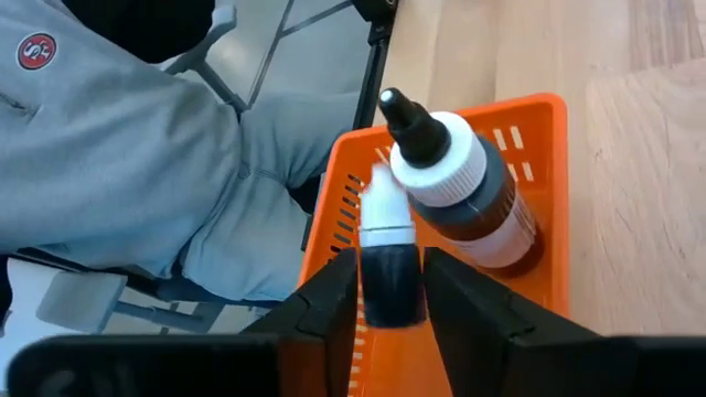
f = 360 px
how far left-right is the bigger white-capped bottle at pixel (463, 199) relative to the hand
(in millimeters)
From here, 24 mm to the right.
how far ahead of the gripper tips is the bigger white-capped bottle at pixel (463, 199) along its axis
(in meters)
Close to 0.008 m.
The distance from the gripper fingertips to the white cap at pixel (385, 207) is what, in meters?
I estimate 0.021 m.
